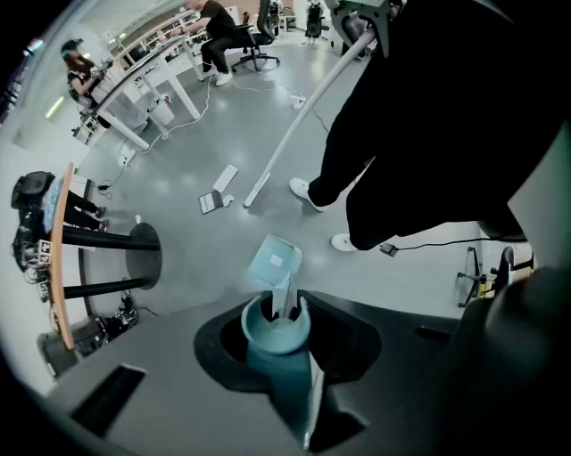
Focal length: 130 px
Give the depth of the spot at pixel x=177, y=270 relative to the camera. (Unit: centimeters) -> 84.5 centimeters
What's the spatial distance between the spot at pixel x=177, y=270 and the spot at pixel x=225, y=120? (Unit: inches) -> 54.0 inches
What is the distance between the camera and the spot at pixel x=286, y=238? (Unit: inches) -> 34.2 inches
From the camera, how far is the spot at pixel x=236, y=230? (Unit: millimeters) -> 877 millimeters
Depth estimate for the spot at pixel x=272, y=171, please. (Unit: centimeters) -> 92.8 centimeters
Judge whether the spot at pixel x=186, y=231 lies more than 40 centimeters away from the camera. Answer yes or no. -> Yes
